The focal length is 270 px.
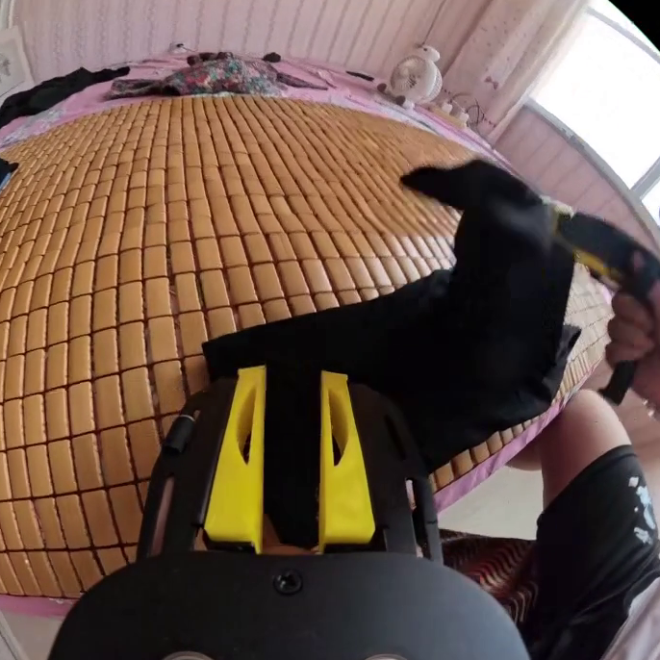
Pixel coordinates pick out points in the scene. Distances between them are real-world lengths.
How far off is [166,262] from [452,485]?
35.7 cm

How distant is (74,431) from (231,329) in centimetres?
15.3

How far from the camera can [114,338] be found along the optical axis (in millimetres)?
176

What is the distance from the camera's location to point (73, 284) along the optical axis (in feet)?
0.602

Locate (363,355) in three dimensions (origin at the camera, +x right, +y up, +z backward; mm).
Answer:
(28, -21, -223)

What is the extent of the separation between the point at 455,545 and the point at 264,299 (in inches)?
22.18

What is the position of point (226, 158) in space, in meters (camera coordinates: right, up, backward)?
(-0.147, 0.267, -0.352)

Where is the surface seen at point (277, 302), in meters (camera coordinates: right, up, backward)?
(-0.047, 0.026, -0.243)

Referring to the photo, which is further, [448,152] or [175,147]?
[448,152]

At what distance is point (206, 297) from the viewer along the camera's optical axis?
0.222 m

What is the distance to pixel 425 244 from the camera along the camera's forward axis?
0.376m

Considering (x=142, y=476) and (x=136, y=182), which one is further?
(x=136, y=182)

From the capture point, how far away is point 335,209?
13.85 inches

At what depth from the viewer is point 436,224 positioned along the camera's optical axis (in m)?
0.421

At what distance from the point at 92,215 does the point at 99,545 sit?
34.5cm

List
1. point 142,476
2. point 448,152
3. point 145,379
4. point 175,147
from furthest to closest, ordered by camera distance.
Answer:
point 448,152
point 175,147
point 145,379
point 142,476

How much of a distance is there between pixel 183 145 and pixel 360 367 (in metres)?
0.442

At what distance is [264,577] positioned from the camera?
3.8cm

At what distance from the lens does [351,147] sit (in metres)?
0.490

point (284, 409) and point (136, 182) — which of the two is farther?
point (136, 182)

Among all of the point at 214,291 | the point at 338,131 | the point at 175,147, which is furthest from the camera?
the point at 338,131

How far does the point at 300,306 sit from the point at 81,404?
206 millimetres

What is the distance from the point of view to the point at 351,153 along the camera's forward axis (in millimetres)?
475
